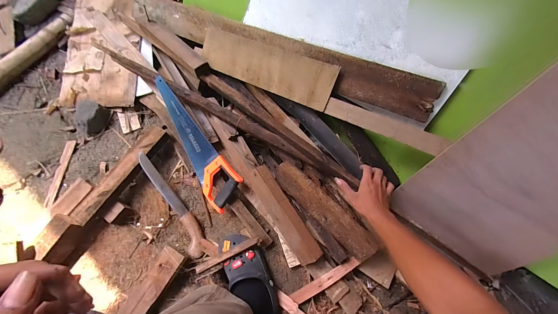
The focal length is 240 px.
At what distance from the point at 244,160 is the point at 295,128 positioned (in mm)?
183

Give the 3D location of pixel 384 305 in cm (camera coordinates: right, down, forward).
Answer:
(28.8, 40.5, 66.6)

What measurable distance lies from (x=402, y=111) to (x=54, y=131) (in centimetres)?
117.3

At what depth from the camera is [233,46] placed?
28.56 inches

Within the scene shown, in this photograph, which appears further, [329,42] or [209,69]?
[209,69]

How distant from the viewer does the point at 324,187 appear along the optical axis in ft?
2.30

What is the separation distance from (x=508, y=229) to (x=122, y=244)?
1.01 meters

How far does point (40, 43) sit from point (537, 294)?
1.91 m

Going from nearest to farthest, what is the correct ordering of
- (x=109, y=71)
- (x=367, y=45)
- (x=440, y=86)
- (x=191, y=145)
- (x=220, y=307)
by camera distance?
(x=220, y=307)
(x=440, y=86)
(x=367, y=45)
(x=191, y=145)
(x=109, y=71)

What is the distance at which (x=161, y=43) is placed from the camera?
0.80 m

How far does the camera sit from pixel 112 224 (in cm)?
74.2

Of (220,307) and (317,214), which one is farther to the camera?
(317,214)

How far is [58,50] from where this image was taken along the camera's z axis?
40.39 inches

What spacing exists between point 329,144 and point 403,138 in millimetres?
188

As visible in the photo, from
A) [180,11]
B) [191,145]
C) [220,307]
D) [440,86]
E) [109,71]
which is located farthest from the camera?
[109,71]

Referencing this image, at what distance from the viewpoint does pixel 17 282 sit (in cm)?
14.9

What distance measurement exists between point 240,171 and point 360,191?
348 millimetres

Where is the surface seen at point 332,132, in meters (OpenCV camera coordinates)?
(0.151, -0.069, 0.692)

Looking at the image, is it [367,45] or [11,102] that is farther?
[11,102]

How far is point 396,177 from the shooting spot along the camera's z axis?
701 mm

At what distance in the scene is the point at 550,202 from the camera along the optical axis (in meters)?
0.50

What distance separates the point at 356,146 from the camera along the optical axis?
0.67 metres

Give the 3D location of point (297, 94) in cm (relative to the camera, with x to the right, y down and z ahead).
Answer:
(5.2, -17.4, 67.7)
